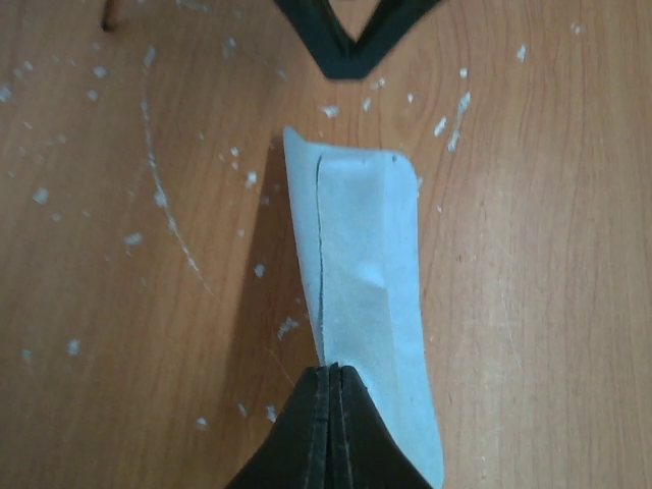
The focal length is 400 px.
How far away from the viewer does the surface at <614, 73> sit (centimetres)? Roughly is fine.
19cm
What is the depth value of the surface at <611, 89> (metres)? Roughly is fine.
0.19m
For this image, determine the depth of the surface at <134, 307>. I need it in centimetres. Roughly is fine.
16cm
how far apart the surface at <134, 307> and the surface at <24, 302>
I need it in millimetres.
46mm
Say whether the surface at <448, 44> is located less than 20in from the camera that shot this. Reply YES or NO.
YES
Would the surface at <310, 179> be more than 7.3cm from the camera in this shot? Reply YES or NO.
YES
